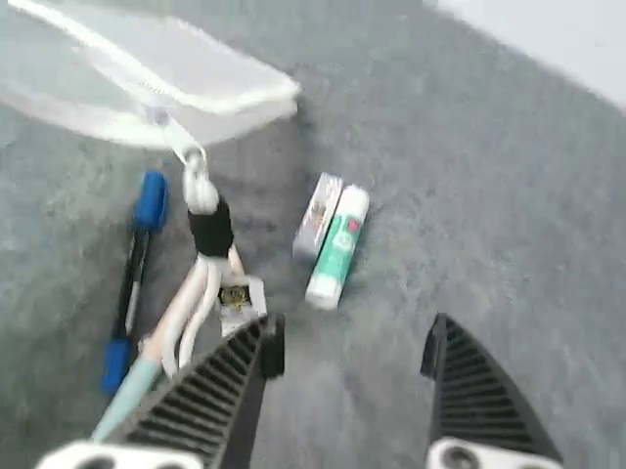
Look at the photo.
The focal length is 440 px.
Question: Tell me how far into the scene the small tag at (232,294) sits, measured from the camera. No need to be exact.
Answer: 10 inches

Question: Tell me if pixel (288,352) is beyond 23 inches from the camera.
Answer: no

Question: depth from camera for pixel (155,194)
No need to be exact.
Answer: 11 inches

